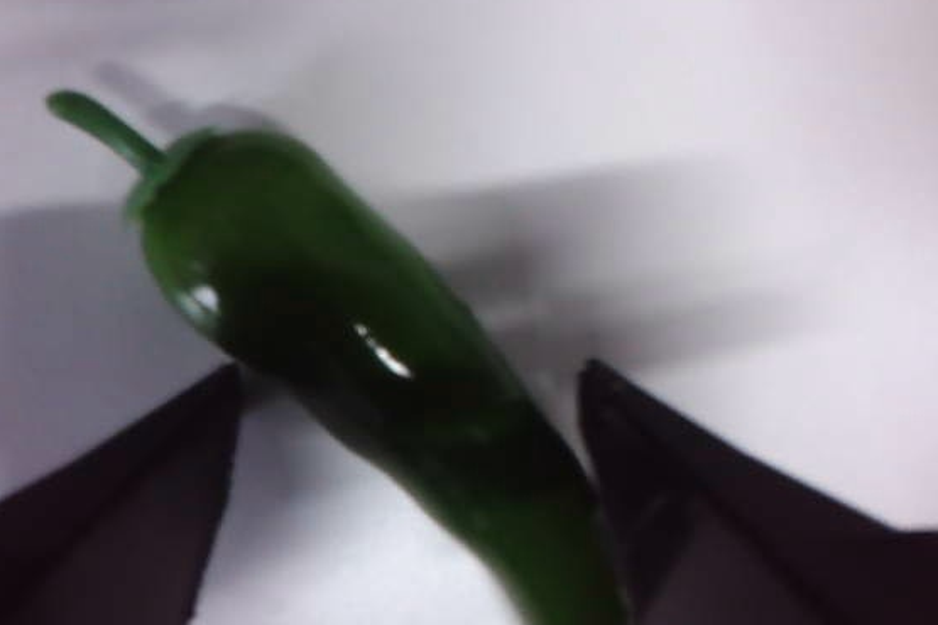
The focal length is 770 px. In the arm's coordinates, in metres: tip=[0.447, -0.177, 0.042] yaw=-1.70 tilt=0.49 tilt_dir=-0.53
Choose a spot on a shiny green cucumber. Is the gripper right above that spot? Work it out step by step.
Shiny green cucumber: at (349, 336)
Spot straight below the gripper: (409, 389)
Error right in the image ≈ -0.012 m
Error up in the image ≈ 0.009 m
Image right, in the arm's axes = (cos(yaw), sin(yaw)) = (cos(-1.70), sin(-1.70)) = (-0.129, -0.992)
Image up, in the arm's axes = (-sin(yaw), cos(yaw)) = (0.992, -0.129)
Move = error right × image right + error up × image up = -0.012 × (-0.129, -0.992) + 0.009 × (0.992, -0.129) = (0.010, 0.011) m
Target = tip + move = (0.447, -0.177) + (0.010, 0.011) = (0.457, -0.166) m
Distance to move = √(0.010² + 0.011²) = 0.015 m
Lined up (within 0.02 m)? 0.015 < 0.02, so yes
